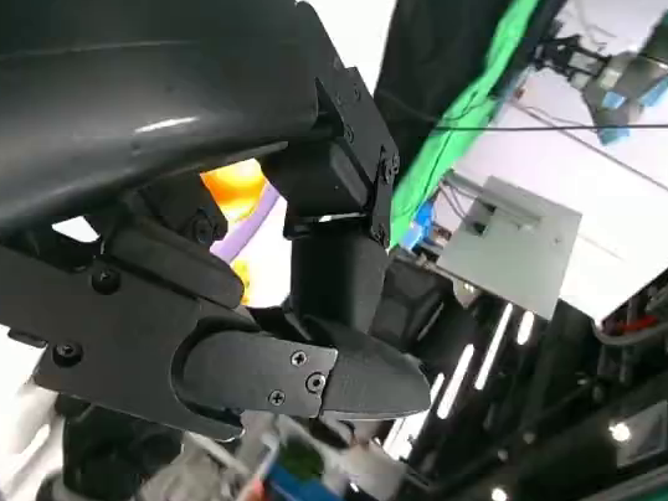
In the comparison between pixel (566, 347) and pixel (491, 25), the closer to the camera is pixel (491, 25).
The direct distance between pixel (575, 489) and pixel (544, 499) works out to 0.8 feet.
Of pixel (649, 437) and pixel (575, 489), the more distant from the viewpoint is pixel (575, 489).
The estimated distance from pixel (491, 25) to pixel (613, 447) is 11.2 feet.
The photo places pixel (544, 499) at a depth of 11.5 feet.
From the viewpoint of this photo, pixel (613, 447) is 10.6 feet away.
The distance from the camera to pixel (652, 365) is 11.7 feet.
